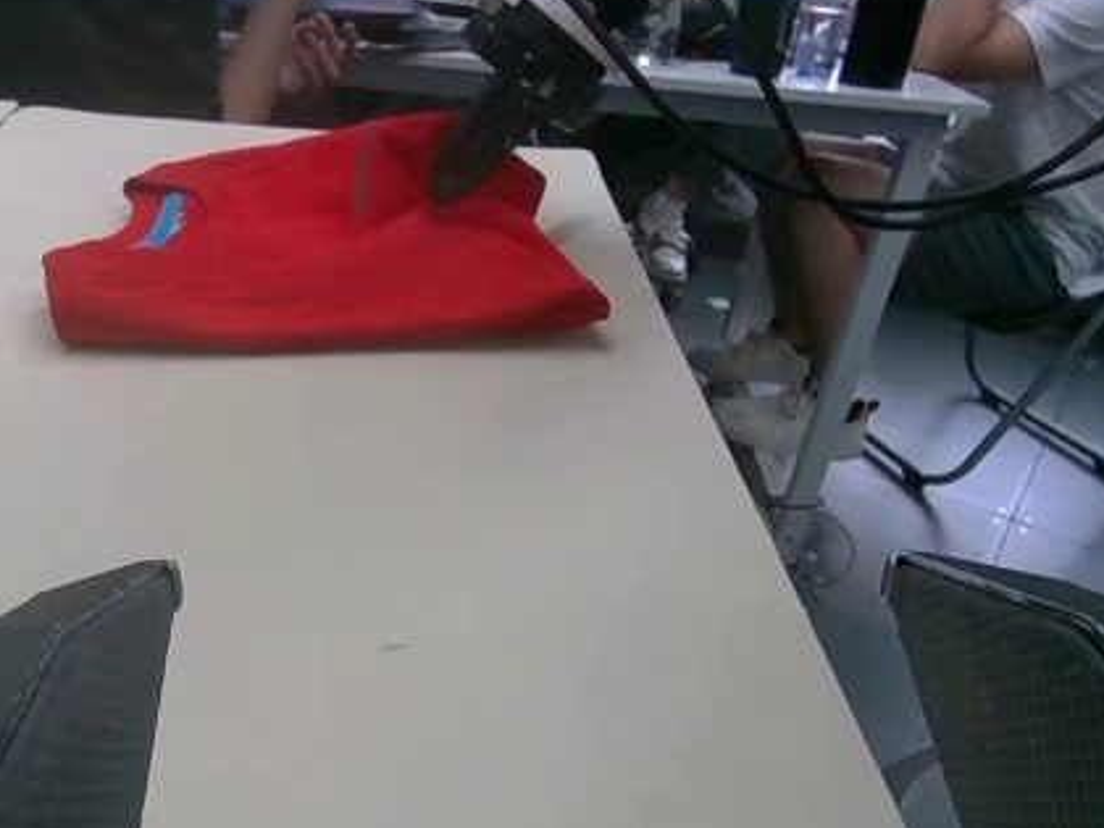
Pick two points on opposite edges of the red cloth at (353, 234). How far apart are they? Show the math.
Physical span ~ 21.5 cm
Edge pixels: (44, 261), (532, 220)
Apparent span = sqrt((532 - 44)**2 + (261 - 220)**2) = 490 px
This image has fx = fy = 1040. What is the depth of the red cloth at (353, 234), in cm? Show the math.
Distance from the camera = focal length * physical span / apparent span = 1040 * 21.5 / 490 = 45.6 cm
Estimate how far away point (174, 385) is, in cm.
36.8
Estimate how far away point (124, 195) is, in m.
0.572
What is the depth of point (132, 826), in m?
0.086
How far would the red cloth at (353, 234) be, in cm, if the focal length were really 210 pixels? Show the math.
Distance from the camera = focal length * physical span / apparent span = 210 * 21.5 / 490 = 9.2 cm
